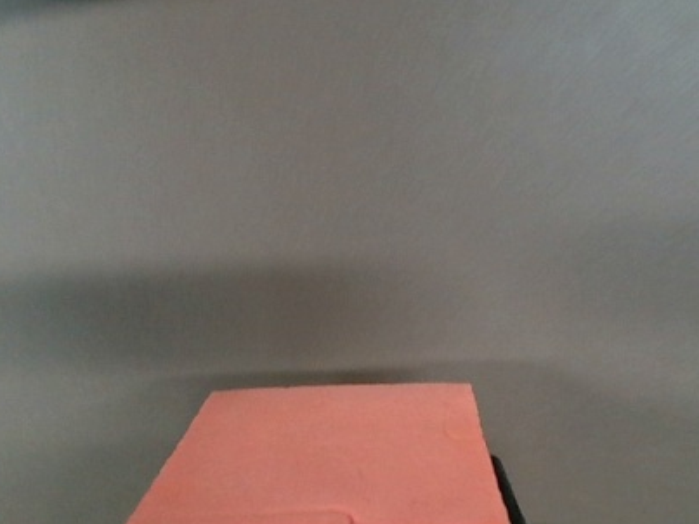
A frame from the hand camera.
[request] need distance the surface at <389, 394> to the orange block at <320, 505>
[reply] Straight line: 4.8 centimeters.
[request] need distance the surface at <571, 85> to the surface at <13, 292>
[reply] Straight line: 18.4 centimeters.
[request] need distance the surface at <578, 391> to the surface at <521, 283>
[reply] Straight line: 3.7 centimeters.
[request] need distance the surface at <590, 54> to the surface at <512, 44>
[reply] Straight line: 2.2 centimeters.
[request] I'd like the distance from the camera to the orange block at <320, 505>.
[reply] Its depth is about 11.2 centimeters.
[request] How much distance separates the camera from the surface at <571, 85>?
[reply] Depth: 18.7 centimeters.
